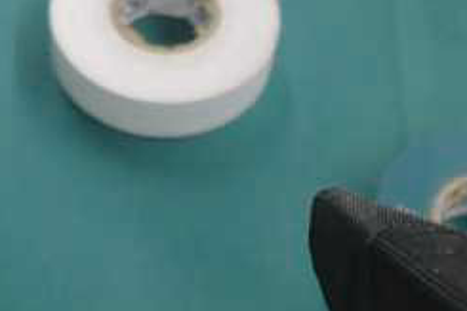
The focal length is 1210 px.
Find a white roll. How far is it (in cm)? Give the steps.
Pixel: (189, 81)
Edge pixels: (52, 33), (279, 33)
Apparent size = 279 - 52 = 227 px
Real size ≈ 7.4 cm
Depth = focal length * real size / apparent size = 1210 * 7.4 / 227 = 39.4 cm
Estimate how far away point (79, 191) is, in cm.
38.1
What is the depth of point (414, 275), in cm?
12.5
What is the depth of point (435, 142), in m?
0.38
